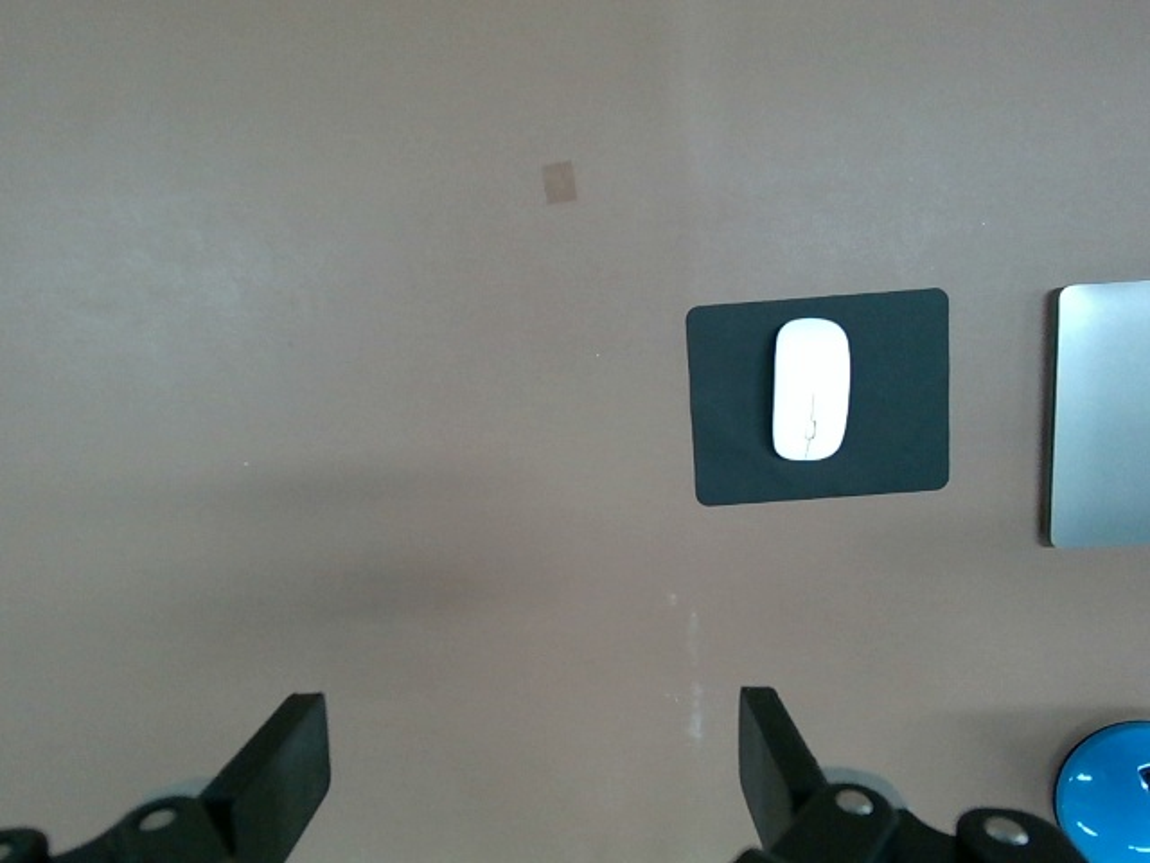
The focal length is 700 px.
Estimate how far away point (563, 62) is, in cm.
52.3
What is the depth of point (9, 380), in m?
0.577
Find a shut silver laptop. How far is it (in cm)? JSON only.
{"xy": [1100, 434], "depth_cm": 55.2}
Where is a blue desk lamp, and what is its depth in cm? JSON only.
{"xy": [1105, 782], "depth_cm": 58.2}
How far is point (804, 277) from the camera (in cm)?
54.4
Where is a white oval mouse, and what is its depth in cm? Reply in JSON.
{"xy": [809, 389], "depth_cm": 54.5}
